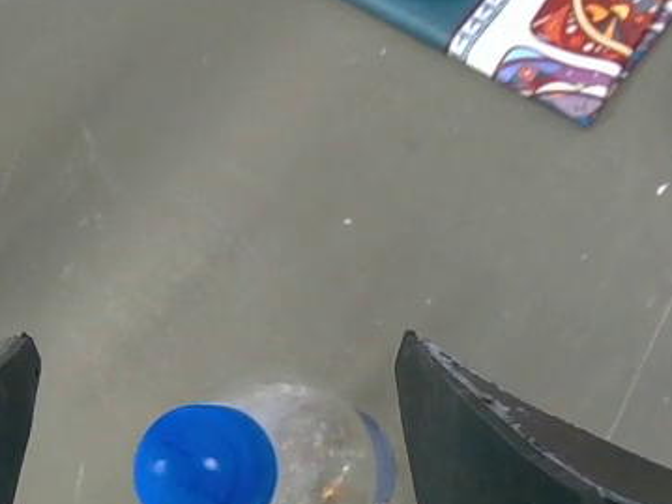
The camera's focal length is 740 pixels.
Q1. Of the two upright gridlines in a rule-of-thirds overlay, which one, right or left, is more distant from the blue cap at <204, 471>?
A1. right

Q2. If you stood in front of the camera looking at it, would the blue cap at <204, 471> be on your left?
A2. no

